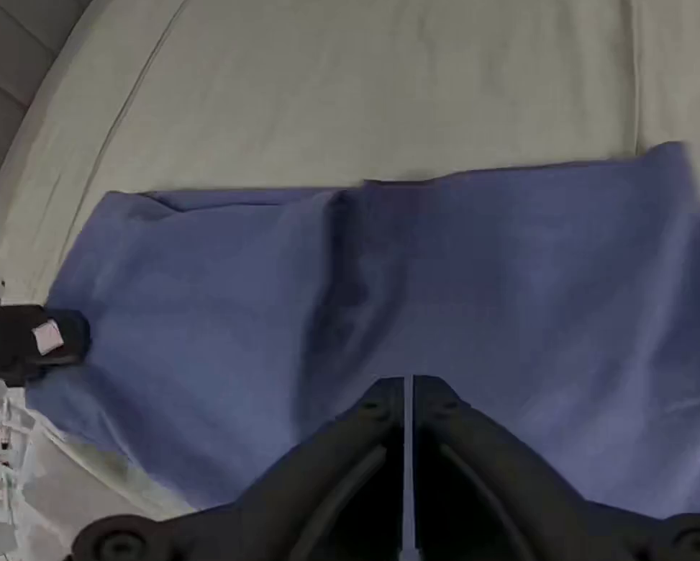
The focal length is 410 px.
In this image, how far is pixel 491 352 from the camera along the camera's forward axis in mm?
165

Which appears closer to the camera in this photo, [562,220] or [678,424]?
[678,424]

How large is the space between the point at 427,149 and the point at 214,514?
0.659ft

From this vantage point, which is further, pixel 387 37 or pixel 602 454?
pixel 387 37

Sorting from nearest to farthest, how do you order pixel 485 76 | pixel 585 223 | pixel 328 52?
pixel 585 223, pixel 485 76, pixel 328 52

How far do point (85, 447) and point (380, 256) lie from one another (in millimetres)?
300

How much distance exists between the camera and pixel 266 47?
0.306 meters

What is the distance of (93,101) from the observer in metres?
0.453

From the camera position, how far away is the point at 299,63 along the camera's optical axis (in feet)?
0.921

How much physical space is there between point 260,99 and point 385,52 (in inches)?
4.09

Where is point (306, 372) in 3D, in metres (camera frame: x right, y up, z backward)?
(-0.021, -0.044, -0.194)

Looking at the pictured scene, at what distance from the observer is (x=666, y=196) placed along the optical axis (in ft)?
0.467

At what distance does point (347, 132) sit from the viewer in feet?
0.794

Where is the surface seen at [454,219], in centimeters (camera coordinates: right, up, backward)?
(4.9, 2.9, -18.8)

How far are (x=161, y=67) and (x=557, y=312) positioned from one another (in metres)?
0.448

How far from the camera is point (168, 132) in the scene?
1.091 ft

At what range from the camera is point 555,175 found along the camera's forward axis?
0.172 m

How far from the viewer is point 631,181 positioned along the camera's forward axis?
0.154 metres

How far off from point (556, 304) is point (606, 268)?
0.027 metres

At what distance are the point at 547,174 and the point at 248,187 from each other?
0.617ft

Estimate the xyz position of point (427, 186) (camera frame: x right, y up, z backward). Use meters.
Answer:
(0.039, 0.048, -0.202)

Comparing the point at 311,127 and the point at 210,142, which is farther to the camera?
the point at 210,142

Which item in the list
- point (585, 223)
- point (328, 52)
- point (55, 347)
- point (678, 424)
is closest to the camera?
point (678, 424)
